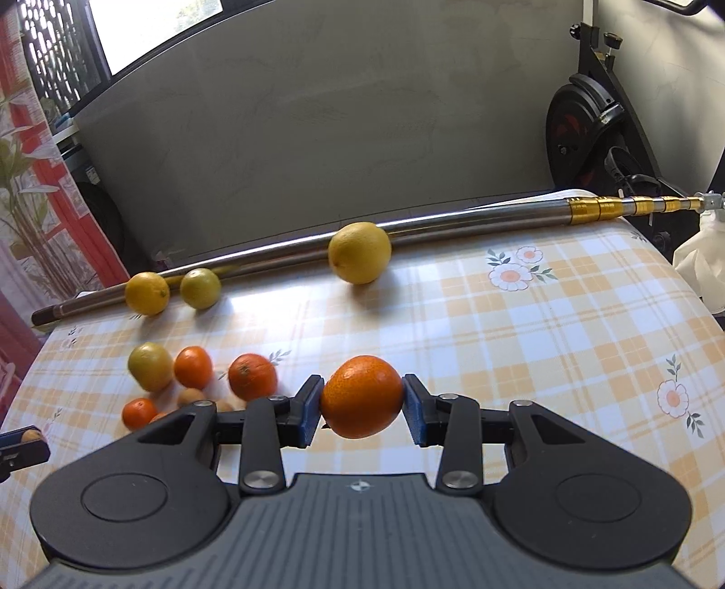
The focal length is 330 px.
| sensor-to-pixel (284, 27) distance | 89.5 cm |
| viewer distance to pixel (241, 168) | 127.8 cm |
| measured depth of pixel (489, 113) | 108.3 cm |
